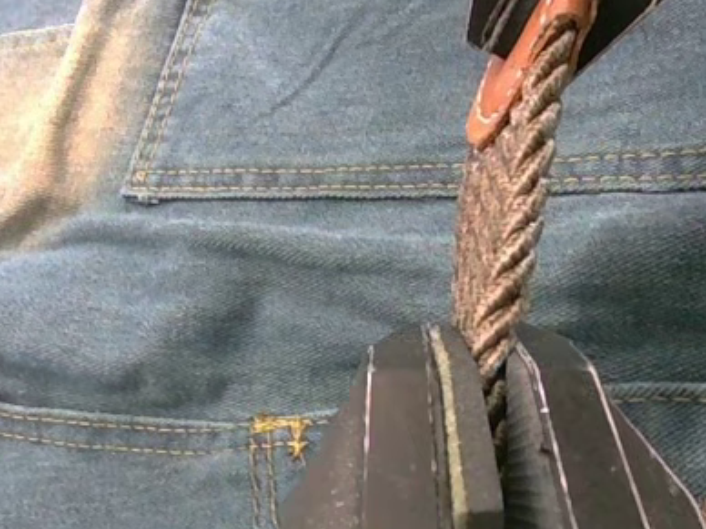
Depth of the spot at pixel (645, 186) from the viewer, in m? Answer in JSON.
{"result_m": 0.157}
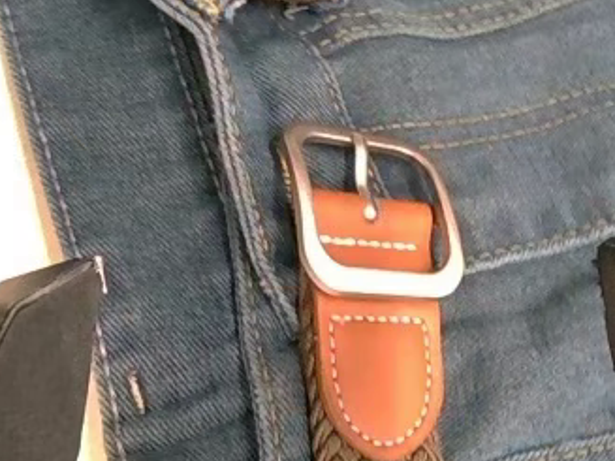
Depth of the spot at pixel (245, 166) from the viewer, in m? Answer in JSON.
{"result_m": 0.161}
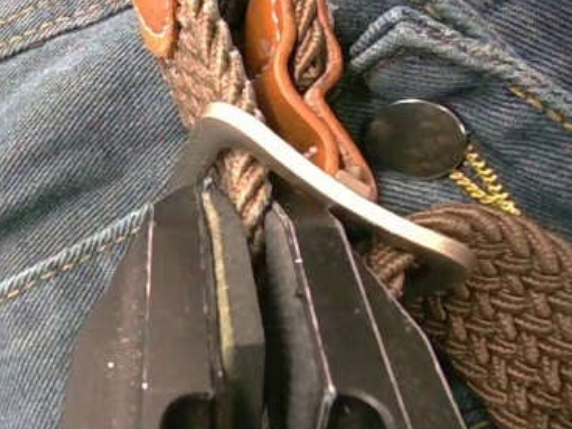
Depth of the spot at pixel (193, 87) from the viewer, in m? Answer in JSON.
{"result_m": 0.091}
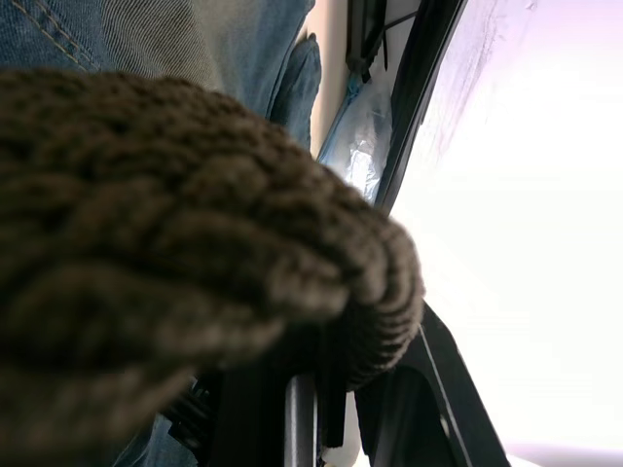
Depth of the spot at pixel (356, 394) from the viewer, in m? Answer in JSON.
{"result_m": 0.070}
